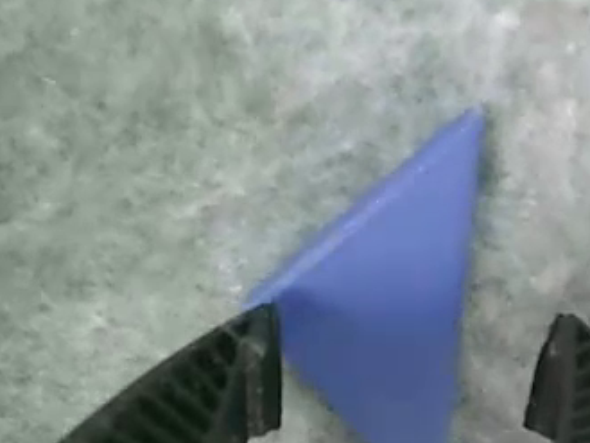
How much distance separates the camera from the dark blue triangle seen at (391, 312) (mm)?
123 millimeters
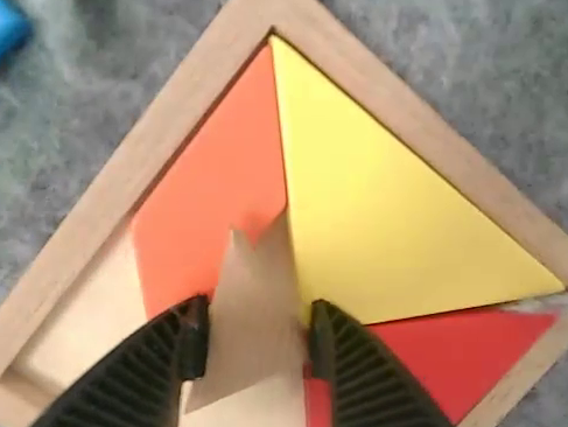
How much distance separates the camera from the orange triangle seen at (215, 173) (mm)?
118 millimeters
